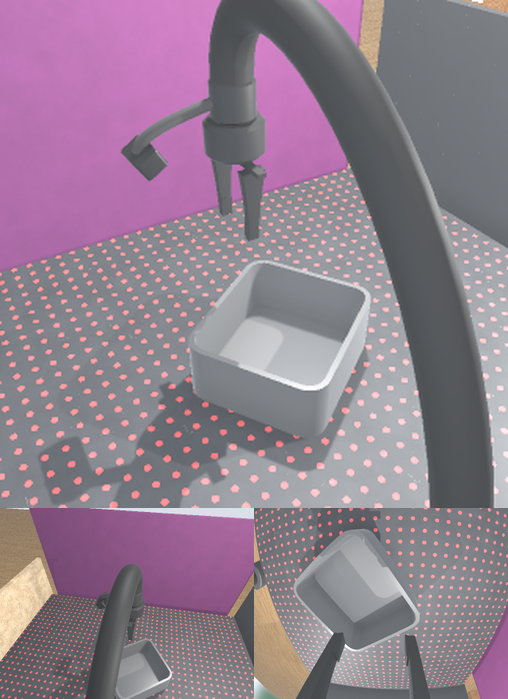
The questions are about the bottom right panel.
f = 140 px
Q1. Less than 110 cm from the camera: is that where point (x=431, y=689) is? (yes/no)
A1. Yes

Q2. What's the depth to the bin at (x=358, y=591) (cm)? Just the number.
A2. 34.5

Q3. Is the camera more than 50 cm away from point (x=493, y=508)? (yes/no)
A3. No

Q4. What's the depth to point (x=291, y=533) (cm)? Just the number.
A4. 28.4

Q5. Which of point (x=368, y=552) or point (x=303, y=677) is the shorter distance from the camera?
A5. point (x=368, y=552)

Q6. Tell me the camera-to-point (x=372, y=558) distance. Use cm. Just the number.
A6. 30.2

